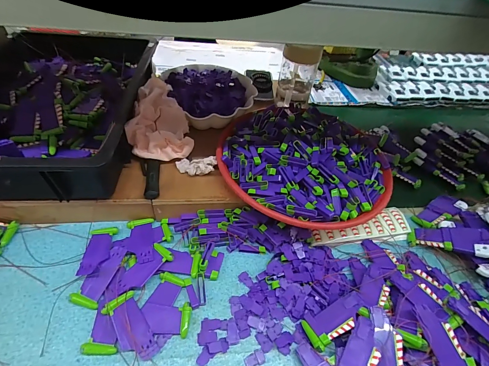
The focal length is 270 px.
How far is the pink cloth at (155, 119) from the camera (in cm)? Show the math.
Edges: (155, 76), (156, 160)
Physical size ≈ 15.8 cm
Size in pixels = √((156 - 155)² + (160 - 76)²) = 84 px
Depth = focal length × physical size / size in pixels = 270 × 15.8 / 84 = 50.8 cm
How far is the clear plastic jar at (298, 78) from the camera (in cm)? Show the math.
Edges: (299, 44), (287, 106)
Physical size ≈ 14.4 cm
Size in pixels = √((299 - 287)² + (106 - 44)²) = 63 px
Depth = focal length × physical size / size in pixels = 270 × 14.4 / 63 = 61.7 cm
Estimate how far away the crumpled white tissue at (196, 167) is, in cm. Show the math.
Edges: (176, 167), (217, 163)
Physical size ≈ 7.3 cm
Size in pixels = √((217 - 176)² + (167 - 163)²) = 41 px
Depth = focal length × physical size / size in pixels = 270 × 7.3 / 41 = 48.1 cm
